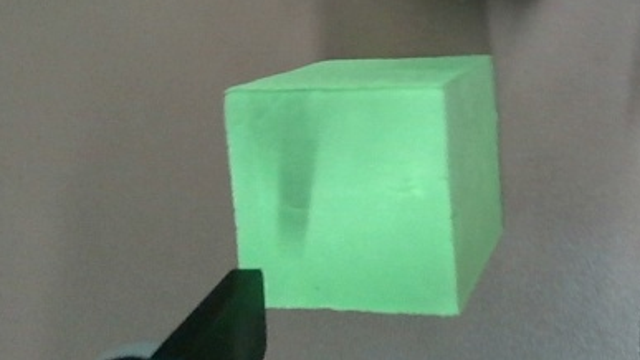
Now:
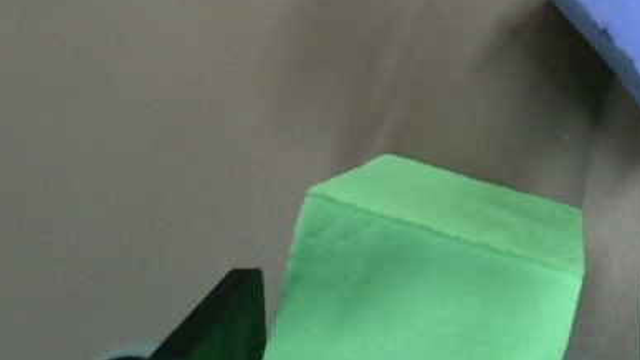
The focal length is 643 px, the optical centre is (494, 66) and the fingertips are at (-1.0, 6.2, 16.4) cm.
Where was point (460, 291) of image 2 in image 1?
[356, 129]
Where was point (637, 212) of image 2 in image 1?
[536, 44]
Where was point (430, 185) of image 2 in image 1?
[348, 69]
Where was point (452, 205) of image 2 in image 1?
[357, 75]
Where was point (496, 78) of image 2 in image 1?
out of view
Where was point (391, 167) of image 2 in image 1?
[317, 67]
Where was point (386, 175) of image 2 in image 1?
[307, 71]
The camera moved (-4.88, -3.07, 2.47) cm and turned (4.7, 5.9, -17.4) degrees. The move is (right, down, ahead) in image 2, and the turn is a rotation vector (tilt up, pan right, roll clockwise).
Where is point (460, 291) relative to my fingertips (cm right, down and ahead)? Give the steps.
Match in image 1: (356, 129)
Lens distortion: small
Without the rotation = (356, 129) rotated by (-4.7, -5.9, 17.4) degrees = (263, 128)
Parallax in x = 263 − 460 = -197 px
Pixels from centre = 263 − 494 = -231 px
Depth = (focal length × move right − pixels from centre × move ahead) / parallax = (643 × (-4.88) − (-231) × 2.47) / (-197) = (-3137.84 − (-570.57)) / (-197) = -2567.27 / (-197) = 13.0 cm
Right of the camera = (x − centre x) × depth / focal length = (460 − 494) × 13.0 / 643 = -0.7 cm
Down from the camera = (y − centre y) × depth / focal length = (291 − 66) × 13.0 / 643 = 4.5 cm
Offset = (right, down, depth) − fingertips = (-0.7, 4.5, 13.0) − (-1.0, 6.2, 16.4) = (0.3, -1.7, -3.4) cm
If I closed now, would that point be between the fingertips? no
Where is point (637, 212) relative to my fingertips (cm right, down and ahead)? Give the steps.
Match in image 1: (536, 44)
Lens distortion: small
Without the rotation = (536, 44) rotated by (-4.7, -5.9, 17.4) degrees = (467, 100)
Parallax in x = 467 − 637 = -170 px
Pixels from centre = 467 − 494 = -27 px
Depth = (focal length × move right − pixels from centre × move ahead) / parallax = (643 × (-4.88) − (-27) × 2.47) / (-170) = (-3137.84 − (-66.69)) / (-170) = -3071.15 / (-170) = 18.1 cm
Right of the camera = (x − centre x) × depth / focal length = (637 − 494) × 18.1 / 643 = 4.0 cm
Down from the camera = (y − centre y) × depth / focal length = (212 − 66) × 18.1 / 643 = 4.1 cm
Offset = (right, down, depth) − fingertips = (4.0, 4.1, 18.1) − (-1.0, 6.2, 16.4) = (5.0, -2.1, 1.7) cm
If I closed now, would that point be between the fingertips? no
